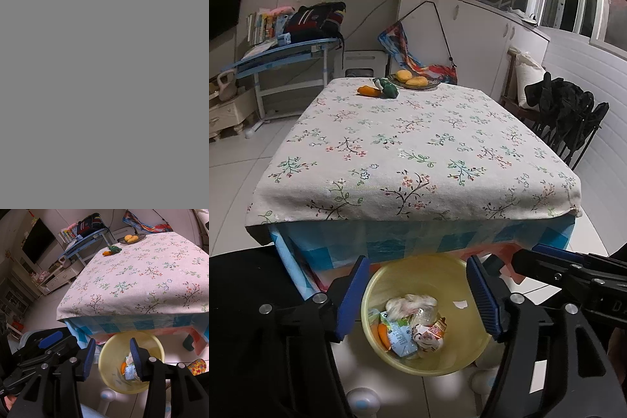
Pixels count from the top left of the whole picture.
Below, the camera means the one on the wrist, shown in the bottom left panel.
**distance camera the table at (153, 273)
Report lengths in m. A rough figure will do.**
0.18

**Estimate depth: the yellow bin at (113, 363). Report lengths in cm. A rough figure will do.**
37

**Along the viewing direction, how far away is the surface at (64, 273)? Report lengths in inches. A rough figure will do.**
65

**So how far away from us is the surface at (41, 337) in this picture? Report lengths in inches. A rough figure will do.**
11

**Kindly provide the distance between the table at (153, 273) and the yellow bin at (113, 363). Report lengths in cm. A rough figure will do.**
35

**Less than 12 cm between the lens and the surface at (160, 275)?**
no

